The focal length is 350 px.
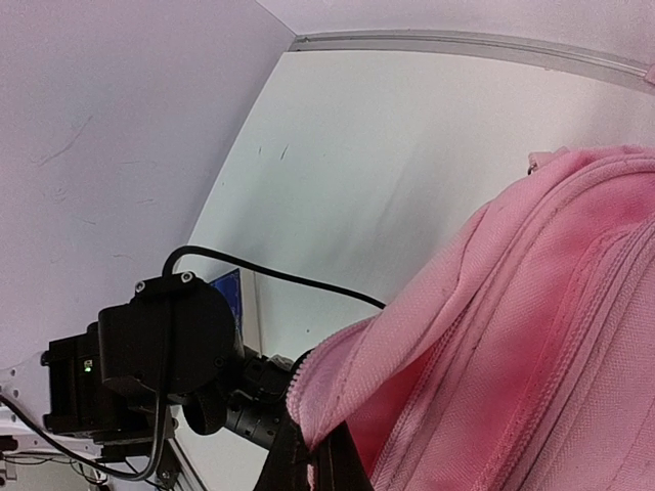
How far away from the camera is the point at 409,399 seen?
123mm

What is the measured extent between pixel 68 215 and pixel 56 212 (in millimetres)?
21

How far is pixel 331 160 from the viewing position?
17.52 inches

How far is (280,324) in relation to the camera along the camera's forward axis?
1.406ft

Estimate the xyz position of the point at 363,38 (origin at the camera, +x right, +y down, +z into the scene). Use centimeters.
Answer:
(6.9, -32.5, 48.3)

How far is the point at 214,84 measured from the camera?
558 millimetres

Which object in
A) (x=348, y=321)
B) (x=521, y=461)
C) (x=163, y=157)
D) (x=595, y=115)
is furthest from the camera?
(x=163, y=157)

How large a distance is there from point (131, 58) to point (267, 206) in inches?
13.00

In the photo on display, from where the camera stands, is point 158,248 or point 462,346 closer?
point 462,346

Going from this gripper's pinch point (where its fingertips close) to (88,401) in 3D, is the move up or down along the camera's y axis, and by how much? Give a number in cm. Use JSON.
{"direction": "down", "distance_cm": 4.4}

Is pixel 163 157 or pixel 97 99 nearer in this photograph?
pixel 97 99

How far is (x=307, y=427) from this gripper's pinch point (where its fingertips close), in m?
0.02

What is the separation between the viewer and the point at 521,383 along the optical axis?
12.2cm

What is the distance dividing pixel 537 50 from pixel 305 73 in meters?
0.36

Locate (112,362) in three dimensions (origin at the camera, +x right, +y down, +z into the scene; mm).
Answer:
(-91, 51, 131)

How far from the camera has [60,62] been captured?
377 mm

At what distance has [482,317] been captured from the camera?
12.5 centimetres

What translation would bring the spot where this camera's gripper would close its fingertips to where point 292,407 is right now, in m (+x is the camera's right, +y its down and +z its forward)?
(-0.009, -0.011, -0.012)

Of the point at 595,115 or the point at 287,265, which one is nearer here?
the point at 595,115

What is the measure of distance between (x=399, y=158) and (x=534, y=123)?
15.3 cm

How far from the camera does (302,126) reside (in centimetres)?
50.2

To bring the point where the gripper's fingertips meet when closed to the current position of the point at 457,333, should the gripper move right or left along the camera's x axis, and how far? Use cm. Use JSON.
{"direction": "right", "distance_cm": 5.0}

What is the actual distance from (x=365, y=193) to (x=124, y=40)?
0.44 meters

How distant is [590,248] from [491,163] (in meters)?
0.20

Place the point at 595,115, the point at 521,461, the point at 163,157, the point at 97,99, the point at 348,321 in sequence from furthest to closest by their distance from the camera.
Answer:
1. the point at 163,157
2. the point at 97,99
3. the point at 348,321
4. the point at 595,115
5. the point at 521,461

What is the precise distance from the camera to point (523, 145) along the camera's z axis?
0.947ft

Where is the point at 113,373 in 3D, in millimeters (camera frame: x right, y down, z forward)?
(-90, 55, 128)
